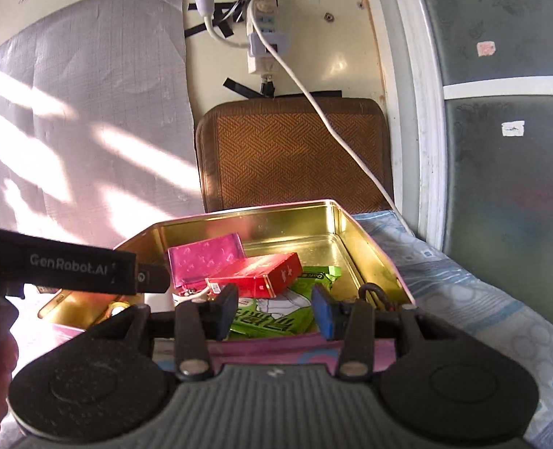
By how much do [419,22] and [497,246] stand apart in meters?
0.37

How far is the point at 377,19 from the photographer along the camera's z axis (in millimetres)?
405

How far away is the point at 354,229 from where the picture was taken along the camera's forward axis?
295mm

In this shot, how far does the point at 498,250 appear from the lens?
291 millimetres

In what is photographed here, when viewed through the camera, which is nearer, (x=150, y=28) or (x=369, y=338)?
(x=369, y=338)

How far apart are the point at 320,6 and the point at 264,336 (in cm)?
56.4

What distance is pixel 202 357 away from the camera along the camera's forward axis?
6.1 cm

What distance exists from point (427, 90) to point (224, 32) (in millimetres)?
364

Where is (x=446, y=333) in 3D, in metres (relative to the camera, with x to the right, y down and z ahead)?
(0.052, 0.033, 0.066)

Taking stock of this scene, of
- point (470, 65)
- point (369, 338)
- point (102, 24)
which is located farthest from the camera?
point (102, 24)

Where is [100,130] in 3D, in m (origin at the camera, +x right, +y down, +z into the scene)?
(-0.316, -0.170, 0.393)

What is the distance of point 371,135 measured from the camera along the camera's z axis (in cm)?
46.7

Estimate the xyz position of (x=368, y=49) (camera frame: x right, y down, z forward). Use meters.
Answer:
(0.187, -0.354, 0.443)

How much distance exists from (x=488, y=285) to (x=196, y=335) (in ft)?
0.99

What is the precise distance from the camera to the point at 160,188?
0.45 meters

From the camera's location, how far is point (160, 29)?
1.189 ft

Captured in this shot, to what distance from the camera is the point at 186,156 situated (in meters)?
0.44

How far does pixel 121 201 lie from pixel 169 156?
12.6 cm

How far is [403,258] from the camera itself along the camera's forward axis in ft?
1.05

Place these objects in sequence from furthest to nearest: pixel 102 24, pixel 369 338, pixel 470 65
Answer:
pixel 102 24 > pixel 470 65 > pixel 369 338

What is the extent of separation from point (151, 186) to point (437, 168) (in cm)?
48.8

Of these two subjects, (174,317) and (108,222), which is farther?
(108,222)

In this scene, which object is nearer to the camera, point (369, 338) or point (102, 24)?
point (369, 338)
